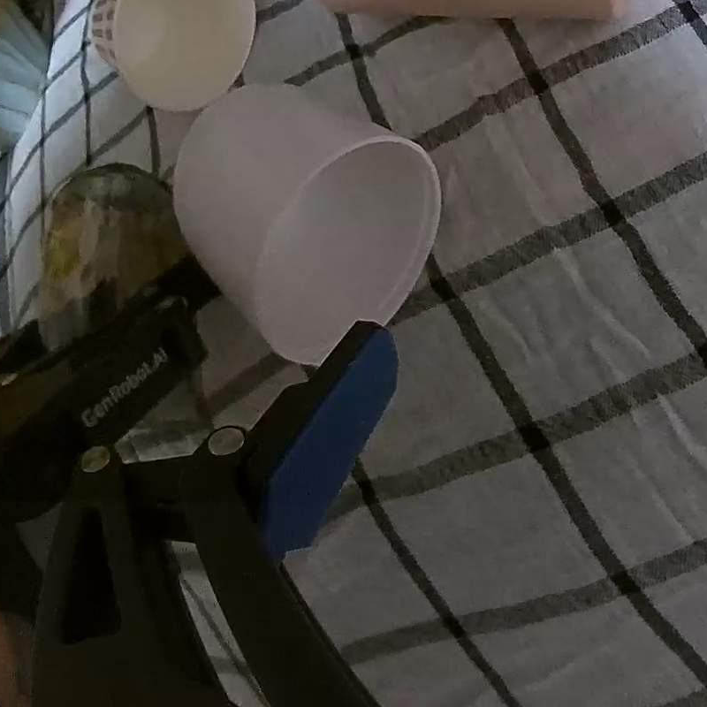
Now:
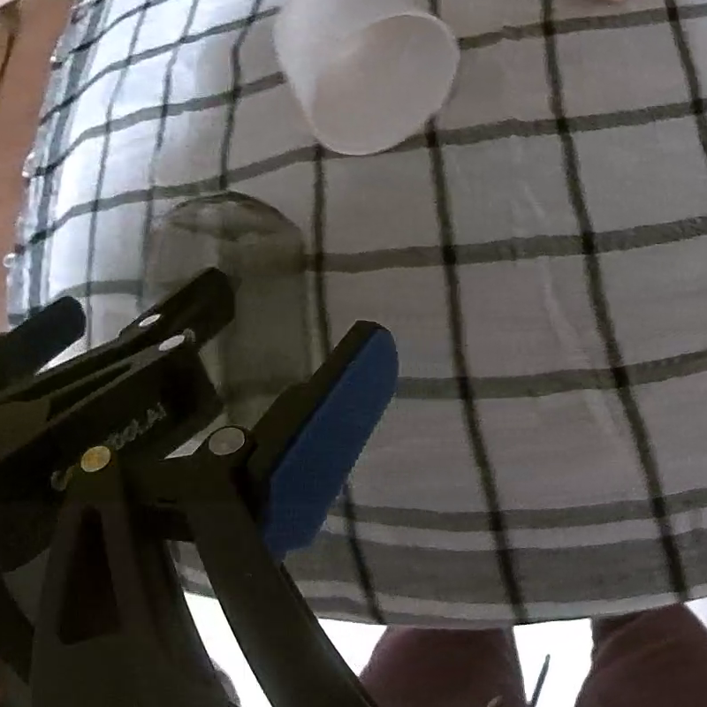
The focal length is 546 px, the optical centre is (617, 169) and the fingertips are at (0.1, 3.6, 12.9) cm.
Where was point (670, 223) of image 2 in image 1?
out of view
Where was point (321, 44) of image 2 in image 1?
[246, 215]
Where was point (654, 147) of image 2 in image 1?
out of view
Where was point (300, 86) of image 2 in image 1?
[228, 276]
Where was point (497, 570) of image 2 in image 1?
out of view
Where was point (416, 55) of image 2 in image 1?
[384, 195]
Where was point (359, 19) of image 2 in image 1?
[293, 172]
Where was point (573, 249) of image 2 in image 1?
[695, 373]
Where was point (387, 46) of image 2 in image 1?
[339, 199]
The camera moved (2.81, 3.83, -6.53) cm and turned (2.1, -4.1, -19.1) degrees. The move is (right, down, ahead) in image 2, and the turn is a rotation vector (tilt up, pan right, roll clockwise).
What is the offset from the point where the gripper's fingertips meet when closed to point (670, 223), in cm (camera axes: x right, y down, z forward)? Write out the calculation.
In image 1: out of view, so can't triangulate
Depth by eye ≈ 21.3 cm
Right of the camera = (x - centre x) * depth / focal length = (670 - 617) * 21.3 / 546 = 2.1 cm
Down from the camera = (y - centre y) * depth / focal length = (223 - 169) * 21.3 / 546 = 2.1 cm
Offset = (right, down, depth) - fingertips = (2.1, 2.1, 21.3) - (0.1, 3.6, 12.9) = (2.0, -1.5, 8.4) cm
If I closed now, would that point be between the fingertips? no
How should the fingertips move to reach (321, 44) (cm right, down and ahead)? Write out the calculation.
In image 1: (246, 215)
Lens distortion: too large to triangulate
Depth by eye ≈ 17.4 cm
Right of the camera ≈ -10.8 cm
Down from the camera ≈ -4.5 cm
Offset = (right, down, depth) - fingertips = (-10.8, -4.5, 17.4) - (0.1, 3.6, 12.9) = (-10.9, -8.1, 4.5) cm
If I closed now, would that point be between the fingertips? no
